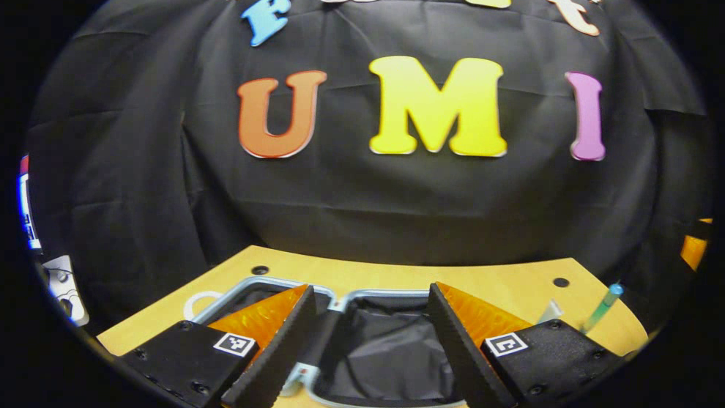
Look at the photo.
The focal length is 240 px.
[INFO] deeper object, the spot at column 499, row 218 vs the spot at column 320, row 217: The spot at column 320, row 217
[INFO] more distant of the spot at column 273, row 289 / the spot at column 256, row 31: The spot at column 256, row 31
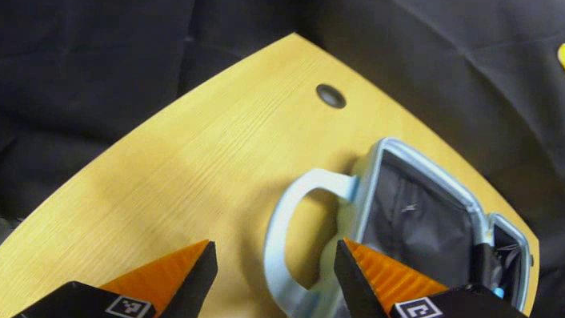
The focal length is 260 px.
[INFO] deeper object, the spot at column 383, row 222 vs the spot at column 114, row 108: The spot at column 114, row 108
[INFO] more distant of the spot at column 103, row 11 / the spot at column 389, row 298: The spot at column 103, row 11
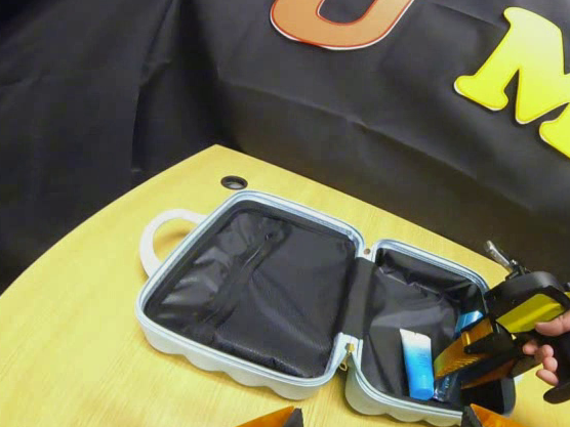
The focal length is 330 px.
[INFO] deeper object, the spot at column 361, row 301 vs the spot at column 299, row 154: The spot at column 299, row 154
[INFO] more distant of the spot at column 229, row 423 / the spot at column 273, row 90: The spot at column 273, row 90
